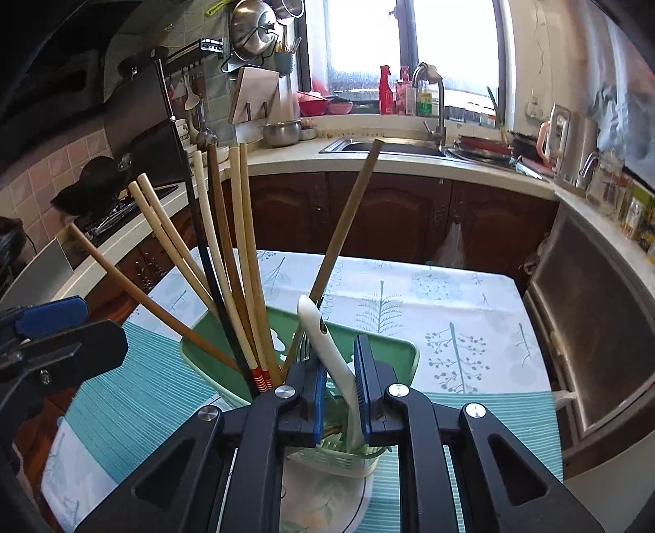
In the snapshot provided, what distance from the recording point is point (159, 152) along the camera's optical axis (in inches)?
21.84

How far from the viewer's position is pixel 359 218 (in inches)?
27.95

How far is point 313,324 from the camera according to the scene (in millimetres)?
88

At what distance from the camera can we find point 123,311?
1.323ft

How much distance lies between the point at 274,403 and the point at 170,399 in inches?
8.62

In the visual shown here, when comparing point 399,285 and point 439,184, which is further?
point 439,184

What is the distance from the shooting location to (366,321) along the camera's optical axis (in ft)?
0.939

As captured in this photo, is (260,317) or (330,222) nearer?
(260,317)

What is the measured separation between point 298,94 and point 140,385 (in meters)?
1.259

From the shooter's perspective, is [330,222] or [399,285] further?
[330,222]

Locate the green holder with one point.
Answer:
(401, 352)

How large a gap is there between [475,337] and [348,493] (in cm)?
21.5

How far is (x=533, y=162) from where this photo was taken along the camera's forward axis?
2.316 feet

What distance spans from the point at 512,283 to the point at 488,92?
1149 mm

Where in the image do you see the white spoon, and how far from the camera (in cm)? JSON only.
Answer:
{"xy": [328, 352], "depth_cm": 9.1}

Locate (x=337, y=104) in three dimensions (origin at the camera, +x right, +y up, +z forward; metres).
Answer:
(0.000, 0.828, 0.961)

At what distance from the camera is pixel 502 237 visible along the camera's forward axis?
0.638m

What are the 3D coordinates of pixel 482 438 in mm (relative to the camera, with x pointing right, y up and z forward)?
(41, -44, 52)

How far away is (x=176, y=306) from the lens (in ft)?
1.030
